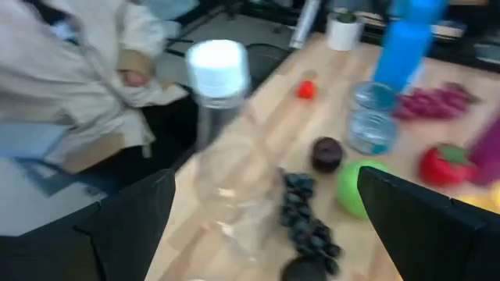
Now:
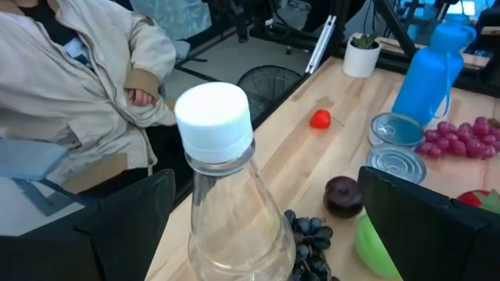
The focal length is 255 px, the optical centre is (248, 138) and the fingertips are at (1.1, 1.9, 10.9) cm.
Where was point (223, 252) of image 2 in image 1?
[225, 179]
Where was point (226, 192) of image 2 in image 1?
[228, 126]
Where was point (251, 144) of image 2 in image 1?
[248, 88]
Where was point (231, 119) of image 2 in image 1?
[232, 65]
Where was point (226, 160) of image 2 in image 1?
[228, 95]
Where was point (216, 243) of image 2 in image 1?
[220, 170]
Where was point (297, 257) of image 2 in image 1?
[285, 202]
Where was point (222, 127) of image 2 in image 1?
[226, 69]
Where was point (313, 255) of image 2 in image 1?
[299, 202]
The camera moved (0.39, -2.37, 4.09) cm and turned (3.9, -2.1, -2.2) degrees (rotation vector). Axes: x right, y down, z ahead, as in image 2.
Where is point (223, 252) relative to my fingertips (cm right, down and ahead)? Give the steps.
In image 1: (225, 179)
Lens distortion: small
With the camera's turn undone = (225, 179) rotated by (-3.9, 2.1, 2.2) degrees = (232, 196)
Shift in y = 196 - 252 = -56 px
Pixels from centre = 196 - 138 = 58 px
Depth = (focal length * move down - pixels from centre * move ahead) / shift = (255 * (-2.37) - 58 * 4.09) / (-56) = (-604.35 - 237.22) / (-56) = -841.57 / (-56) = 15.0 cm
Right of the camera = (x - centre x) * depth / focal length = (223 - 248) * 15.0 / 255 = -1.5 cm
Down from the camera = (y - centre y) * depth / focal length = (252 - 138) * 15.0 / 255 = 6.7 cm
From the fingertips = (right, down, depth) - fingertips = (-1.5, 6.7, 15.0) - (1.1, 1.9, 10.9) = (-2.6, 4.8, 4.1) cm
Between the fingers? no
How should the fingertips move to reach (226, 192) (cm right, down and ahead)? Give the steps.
In image 1: (228, 126)
Lens distortion: small
With the camera's turn undone = (228, 126) rotated by (-3.9, 2.1, 2.2) degrees = (238, 143)
Shift in y = 143 - 192 = -49 px
Pixels from centre = 143 - 138 = 5 px
Depth = (focal length * move down - pixels from centre * move ahead) / shift = (255 * (-2.37) - 5 * 4.09) / (-49) = (-604.35 - 20.45) / (-49) = -624.8 / (-49) = 12.8 cm
Right of the camera = (x - centre x) * depth / focal length = (226 - 248) * 12.8 / 255 = -1.1 cm
Down from the camera = (y - centre y) * depth / focal length = (192 - 138) * 12.8 / 255 = 2.7 cm
From the fingertips = (right, down, depth) - fingertips = (-1.1, 2.7, 12.8) - (1.1, 1.9, 10.9) = (-2.2, 0.8, 1.9) cm
Between the fingers? maybe
